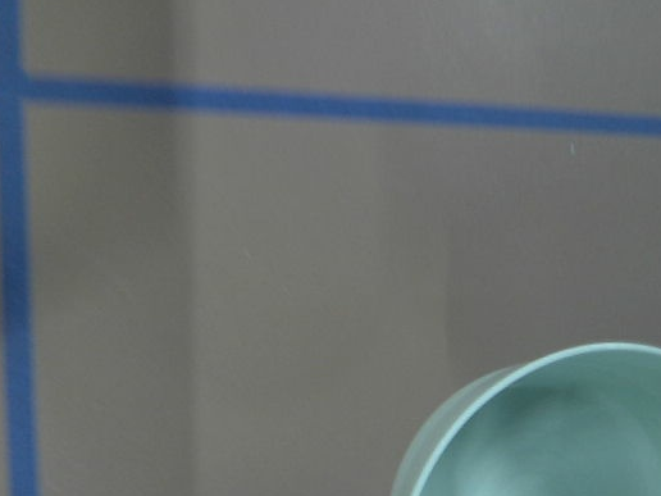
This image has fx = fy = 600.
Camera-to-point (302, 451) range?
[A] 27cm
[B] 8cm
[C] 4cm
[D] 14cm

A

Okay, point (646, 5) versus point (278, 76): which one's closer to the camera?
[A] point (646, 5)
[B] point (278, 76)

B

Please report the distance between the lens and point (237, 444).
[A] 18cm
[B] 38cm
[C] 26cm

C

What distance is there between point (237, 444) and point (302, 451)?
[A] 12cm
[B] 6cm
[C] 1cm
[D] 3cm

D

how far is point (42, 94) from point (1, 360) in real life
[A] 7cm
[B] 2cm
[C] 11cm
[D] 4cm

C

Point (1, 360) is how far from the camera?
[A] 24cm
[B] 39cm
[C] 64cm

A

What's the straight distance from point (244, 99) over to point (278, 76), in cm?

2cm

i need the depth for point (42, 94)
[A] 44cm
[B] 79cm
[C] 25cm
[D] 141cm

C

